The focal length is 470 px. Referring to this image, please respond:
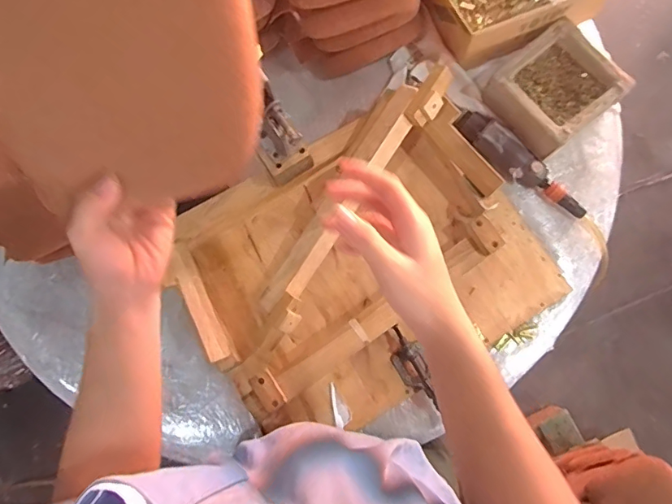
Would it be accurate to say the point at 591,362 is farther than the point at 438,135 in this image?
Yes

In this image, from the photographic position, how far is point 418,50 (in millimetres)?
838

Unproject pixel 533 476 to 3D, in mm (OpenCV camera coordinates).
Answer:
(148, 168, 353)

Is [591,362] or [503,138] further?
[591,362]

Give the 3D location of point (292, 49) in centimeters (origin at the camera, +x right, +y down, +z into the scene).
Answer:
(-7.4, -34.8, 80.9)

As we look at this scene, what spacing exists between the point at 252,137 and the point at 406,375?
18.76 inches

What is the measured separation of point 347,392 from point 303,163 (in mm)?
358

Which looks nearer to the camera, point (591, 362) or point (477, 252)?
point (477, 252)

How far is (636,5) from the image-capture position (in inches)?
72.18

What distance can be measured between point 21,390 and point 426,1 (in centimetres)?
176.5

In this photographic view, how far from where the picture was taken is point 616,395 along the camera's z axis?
149.4 cm

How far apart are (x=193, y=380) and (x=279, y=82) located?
528 mm

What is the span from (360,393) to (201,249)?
13.65 inches

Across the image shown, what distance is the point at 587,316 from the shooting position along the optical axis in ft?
5.060

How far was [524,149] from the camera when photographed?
78.1 centimetres

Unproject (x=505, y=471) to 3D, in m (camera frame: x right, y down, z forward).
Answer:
(0.133, 0.171, 0.368)

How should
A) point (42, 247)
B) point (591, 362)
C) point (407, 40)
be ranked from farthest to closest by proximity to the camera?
point (591, 362) → point (407, 40) → point (42, 247)

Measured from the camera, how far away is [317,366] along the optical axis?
27.35 inches

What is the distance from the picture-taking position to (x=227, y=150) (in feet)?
1.286

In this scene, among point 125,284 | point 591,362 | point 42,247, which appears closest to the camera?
point 125,284

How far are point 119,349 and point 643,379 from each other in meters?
1.619

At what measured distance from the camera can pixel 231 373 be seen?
0.744m

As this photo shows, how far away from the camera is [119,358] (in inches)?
17.24
